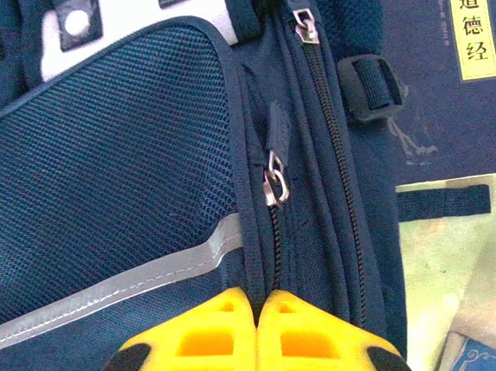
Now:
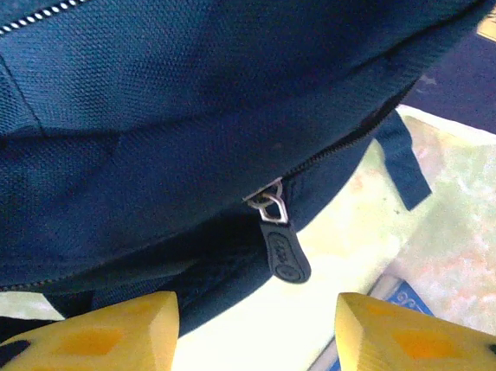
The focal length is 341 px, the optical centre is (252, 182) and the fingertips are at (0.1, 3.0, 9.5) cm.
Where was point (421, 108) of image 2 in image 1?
[432, 178]
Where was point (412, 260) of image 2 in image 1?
[476, 308]
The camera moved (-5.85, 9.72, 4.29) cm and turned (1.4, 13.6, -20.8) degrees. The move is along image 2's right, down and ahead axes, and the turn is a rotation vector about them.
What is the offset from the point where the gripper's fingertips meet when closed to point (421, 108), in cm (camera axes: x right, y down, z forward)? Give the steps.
In image 1: (432, 178)
Lens distortion: small
With the camera's turn undone = (432, 178) rotated by (-1.4, -13.6, 20.8) degrees = (330, 231)
Shift in y = 231 - 108 = 123 px
Pixels from centre = 231 - 182 = 49 px
Depth = (focal length × move down - pixels from centre × move ahead) / shift = (341 × 9.72 - 49 × 4.29) / 123 = (3314.52 - 210.21) / 123 = 3104.31 / 123 = 25.2 cm
Right of the camera = (x - centre x) × depth / focal length = (421 - 252) × 25.2 / 341 = 12.5 cm
Down from the camera = (y - centre y) × depth / focal length = (108 - 182) × 25.2 / 341 = -5.5 cm
Offset = (right, down, depth) - fingertips = (12.5, -5.5, 25.2) - (0.1, 3.0, 9.5) = (12.4, -8.5, 15.7) cm
Is that point where the fingertips would close? no
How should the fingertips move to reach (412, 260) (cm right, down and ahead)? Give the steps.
In image 1: (476, 308)
Lens distortion: small
With the camera's turn undone = (476, 308) rotated by (-1.4, -13.6, 20.8) degrees = (324, 356)
Shift in y = 356 - 260 = 96 px
Pixels from centre = 356 - 182 = 174 px
Depth = (focal length × move down - pixels from centre × move ahead) / shift = (341 × 9.72 - 174 × 4.29) / 96 = (3314.52 - 746.46) / 96 = 2568.06 / 96 = 26.8 cm
Right of the camera = (x - centre x) × depth / focal length = (412 - 252) × 26.8 / 341 = 12.6 cm
Down from the camera = (y - centre y) × depth / focal length = (260 - 182) × 26.8 / 341 = 6.1 cm
Offset = (right, down, depth) - fingertips = (12.6, 6.1, 26.8) - (0.1, 3.0, 9.5) = (12.5, 3.1, 17.3) cm
Is that point where the fingertips would close? no
